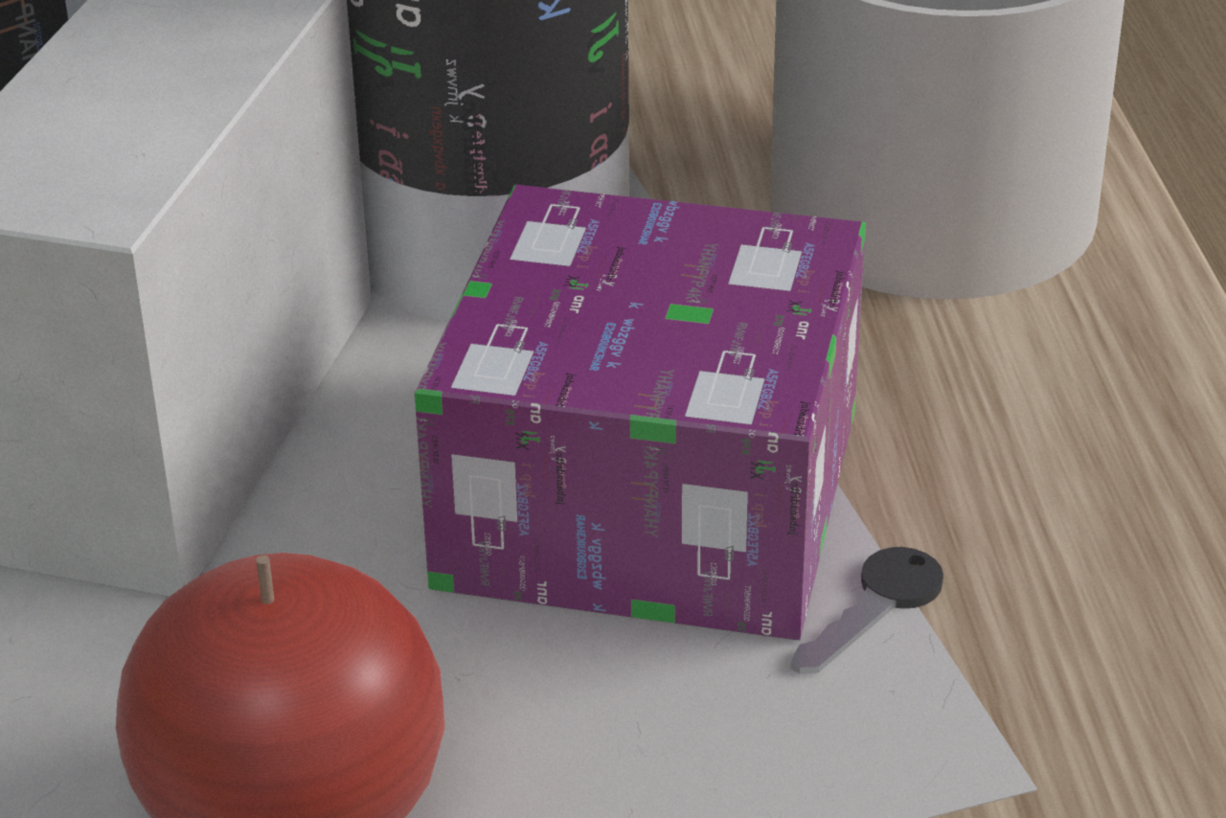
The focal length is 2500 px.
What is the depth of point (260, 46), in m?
0.587
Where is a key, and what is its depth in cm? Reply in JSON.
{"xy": [880, 596], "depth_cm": 56.9}
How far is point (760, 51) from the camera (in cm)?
78.2
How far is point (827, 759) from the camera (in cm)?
53.1
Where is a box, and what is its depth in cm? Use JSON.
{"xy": [643, 410], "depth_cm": 53.5}
